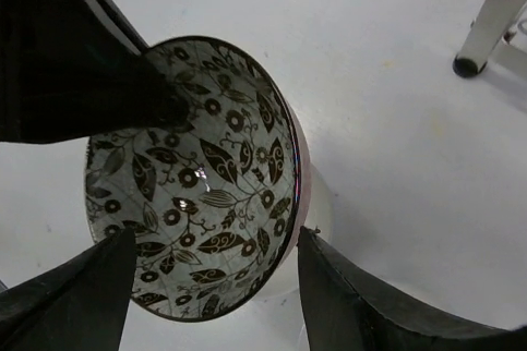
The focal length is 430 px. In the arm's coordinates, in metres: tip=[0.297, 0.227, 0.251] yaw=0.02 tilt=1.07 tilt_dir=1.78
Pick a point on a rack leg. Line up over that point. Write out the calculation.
Rack leg: pixel (500, 4)
Going straight down, the gripper lands at: (256, 244)
Error right in the picture ≈ 0.127 m
Error up in the picture ≈ 0.141 m
Picture right, in the arm's axes = (cos(yaw), sin(yaw)) = (cos(0.02), sin(0.02)) = (1.000, 0.020)
Picture up, in the arm's axes = (-sin(yaw), cos(yaw)) = (-0.020, 1.000)
Move = error right × picture right + error up × picture up = 0.127 × (1.000, 0.020) + 0.141 × (-0.020, 1.000) = (0.124, 0.144) m
New position = tip + move = (0.297, 0.227) + (0.124, 0.144) = (0.421, 0.371) m
Length of the move = √(0.124² + 0.144²) = 0.190 m
Lined up to begin with (within 0.02 m)? 0.190 ≥ 0.02, so no
